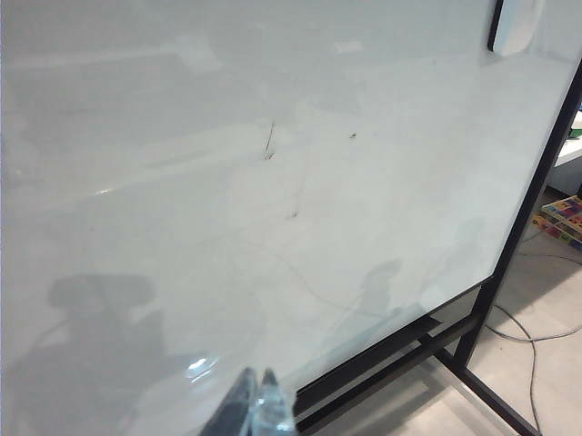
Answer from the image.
i need the depth for the surface at column 490, row 241
(Unit: inches)
=> I'd estimate 35.1 inches.
What depth would a depth sensor at the camera report for the surface at column 258, row 377 (inches)?
=> About 24.5 inches from the camera.
depth check: the surface at column 45, row 203 vs the surface at column 498, row 131, which is farther
=> The surface at column 498, row 131 is farther.
Based on this photo, what's the distance between the surface at column 498, row 131 and the surface at column 45, row 203 (inches)?
=> Looks like 25.9 inches.
Give the depth of the surface at column 246, row 153 relative to the camera. (Unit: inches)
=> It's roughly 16.7 inches from the lens.
Check if the surface at column 462, row 159 is closer to camera than the surface at column 558, row 220. Answer yes or no.
=> yes
